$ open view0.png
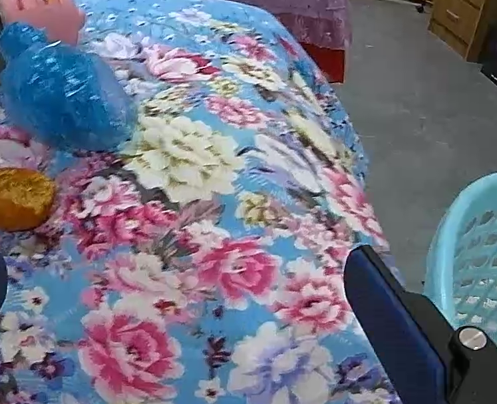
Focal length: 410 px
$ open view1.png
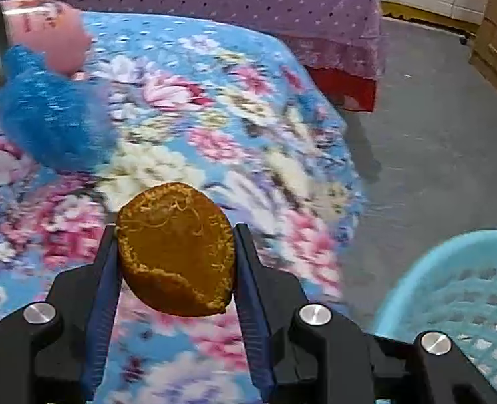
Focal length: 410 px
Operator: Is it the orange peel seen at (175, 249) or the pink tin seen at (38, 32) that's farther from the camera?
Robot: pink tin
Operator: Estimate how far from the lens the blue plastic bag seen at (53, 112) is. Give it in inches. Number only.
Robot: 8.0
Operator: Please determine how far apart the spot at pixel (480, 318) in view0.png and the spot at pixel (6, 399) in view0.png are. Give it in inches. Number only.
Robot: 14.6
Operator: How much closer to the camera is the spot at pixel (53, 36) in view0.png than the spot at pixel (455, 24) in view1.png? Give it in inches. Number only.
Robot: 81.4
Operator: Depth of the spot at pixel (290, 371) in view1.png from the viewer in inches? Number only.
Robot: 2.9
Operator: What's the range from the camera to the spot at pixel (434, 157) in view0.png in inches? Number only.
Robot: 45.5
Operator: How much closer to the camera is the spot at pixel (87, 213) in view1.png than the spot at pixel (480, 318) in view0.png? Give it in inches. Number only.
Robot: 4.7
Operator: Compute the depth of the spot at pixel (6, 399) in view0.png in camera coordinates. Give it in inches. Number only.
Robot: 4.7
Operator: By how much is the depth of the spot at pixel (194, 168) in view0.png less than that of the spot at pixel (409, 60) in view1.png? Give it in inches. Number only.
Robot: 62.3
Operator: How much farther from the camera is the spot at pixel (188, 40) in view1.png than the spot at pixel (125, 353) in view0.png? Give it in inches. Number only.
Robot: 8.7
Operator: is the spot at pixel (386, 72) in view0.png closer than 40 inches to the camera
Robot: no
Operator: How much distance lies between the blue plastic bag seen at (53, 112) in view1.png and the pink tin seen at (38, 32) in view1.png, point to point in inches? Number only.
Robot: 3.8
